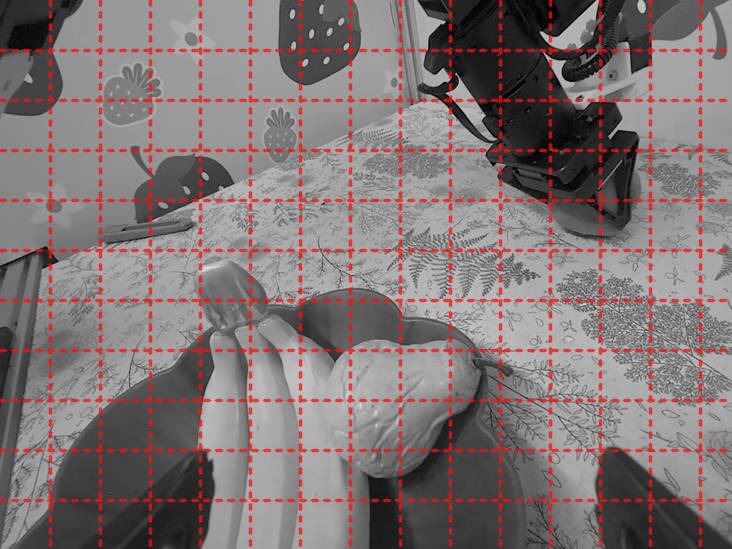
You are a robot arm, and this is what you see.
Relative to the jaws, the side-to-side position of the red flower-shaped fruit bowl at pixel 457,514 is 2.7 centimetres to the right.
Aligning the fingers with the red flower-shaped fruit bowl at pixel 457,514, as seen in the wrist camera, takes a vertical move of 10.6 centimetres down.
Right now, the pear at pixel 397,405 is 10.5 centimetres from the gripper tips.
